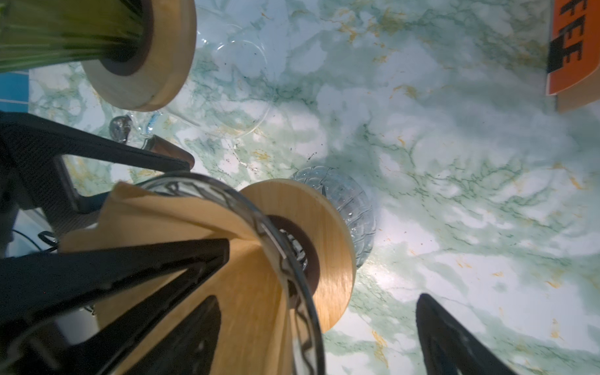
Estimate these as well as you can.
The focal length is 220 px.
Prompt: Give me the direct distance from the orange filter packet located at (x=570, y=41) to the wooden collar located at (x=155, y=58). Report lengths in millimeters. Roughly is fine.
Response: 267 millimetres

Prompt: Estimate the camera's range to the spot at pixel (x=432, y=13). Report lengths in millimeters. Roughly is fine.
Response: 173 millimetres

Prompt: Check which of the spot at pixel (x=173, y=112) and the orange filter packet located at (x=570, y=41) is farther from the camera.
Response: the spot at pixel (x=173, y=112)

